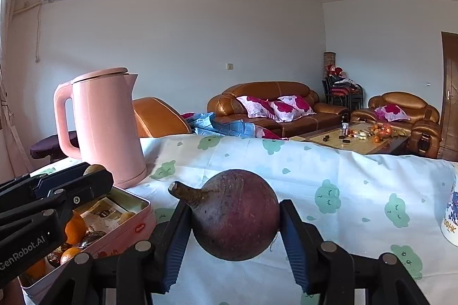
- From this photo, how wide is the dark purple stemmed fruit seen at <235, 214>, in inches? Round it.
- ~2 inches
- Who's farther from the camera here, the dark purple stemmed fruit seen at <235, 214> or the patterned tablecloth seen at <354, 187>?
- The patterned tablecloth
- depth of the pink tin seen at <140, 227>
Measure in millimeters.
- ~224 millimeters
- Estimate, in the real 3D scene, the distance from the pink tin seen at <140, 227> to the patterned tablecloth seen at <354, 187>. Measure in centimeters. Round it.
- ~32 centimeters
